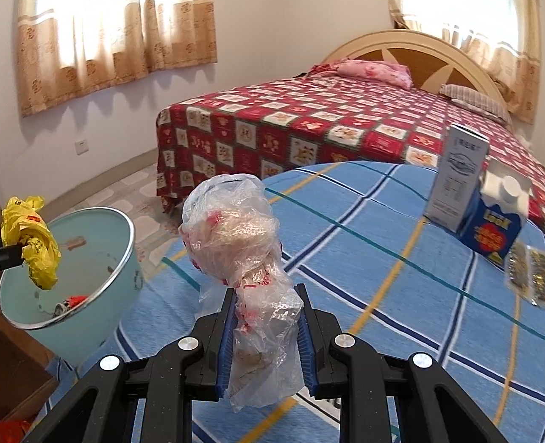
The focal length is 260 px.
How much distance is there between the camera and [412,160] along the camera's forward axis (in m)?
0.504

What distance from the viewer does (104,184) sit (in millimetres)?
1564

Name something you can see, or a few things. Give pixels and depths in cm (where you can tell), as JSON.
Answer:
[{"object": "pink pillow", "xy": [372, 71], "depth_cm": 167.2}, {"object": "clear plastic bag", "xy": [240, 247]}, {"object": "bed", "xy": [308, 129], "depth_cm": 62.7}, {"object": "blue checked cloth", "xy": [414, 290], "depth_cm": 21.3}, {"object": "tall white carton", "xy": [459, 177], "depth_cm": 25.5}, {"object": "blue carton", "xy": [497, 226]}]

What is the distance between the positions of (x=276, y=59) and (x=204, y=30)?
3.656 feet

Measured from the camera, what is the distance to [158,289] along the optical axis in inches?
7.89

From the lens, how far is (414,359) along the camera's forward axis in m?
0.061

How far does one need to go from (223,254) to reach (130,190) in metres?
1.683

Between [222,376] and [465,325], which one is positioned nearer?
[222,376]

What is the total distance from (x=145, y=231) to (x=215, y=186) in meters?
1.227

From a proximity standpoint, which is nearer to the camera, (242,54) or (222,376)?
(222,376)

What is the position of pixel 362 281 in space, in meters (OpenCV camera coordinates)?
(0.082, 0.053, 0.223)

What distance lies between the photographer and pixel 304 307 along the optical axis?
0.097 m

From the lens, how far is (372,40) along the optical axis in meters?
1.864

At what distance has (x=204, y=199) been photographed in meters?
0.136

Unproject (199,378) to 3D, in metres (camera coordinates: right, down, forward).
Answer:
(-0.020, 0.044, 0.062)

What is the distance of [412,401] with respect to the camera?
0.163ft

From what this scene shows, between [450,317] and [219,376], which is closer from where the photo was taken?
[219,376]

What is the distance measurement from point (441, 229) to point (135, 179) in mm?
1840
